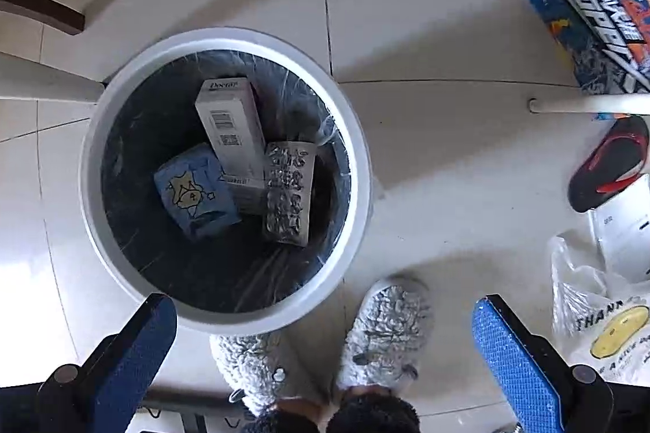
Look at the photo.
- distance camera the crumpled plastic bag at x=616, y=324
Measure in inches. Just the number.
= 16.2
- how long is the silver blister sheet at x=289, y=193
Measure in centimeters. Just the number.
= 11.1
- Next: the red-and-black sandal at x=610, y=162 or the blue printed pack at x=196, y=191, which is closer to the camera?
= blue printed pack
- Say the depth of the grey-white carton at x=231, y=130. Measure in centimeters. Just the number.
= 33.1
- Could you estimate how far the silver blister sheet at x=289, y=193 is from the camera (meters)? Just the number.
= 0.379
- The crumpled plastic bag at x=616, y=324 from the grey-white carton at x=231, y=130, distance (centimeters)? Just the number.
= 63.7
